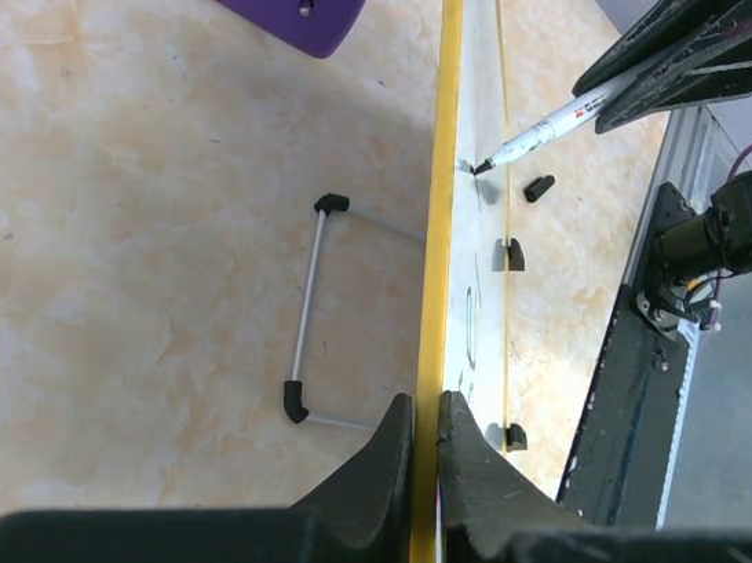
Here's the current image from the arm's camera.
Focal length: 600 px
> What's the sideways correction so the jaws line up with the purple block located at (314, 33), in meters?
Left 0.079 meters.
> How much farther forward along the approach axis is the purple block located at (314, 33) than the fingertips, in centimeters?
33.8 centimeters.
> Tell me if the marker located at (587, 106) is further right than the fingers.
Yes.
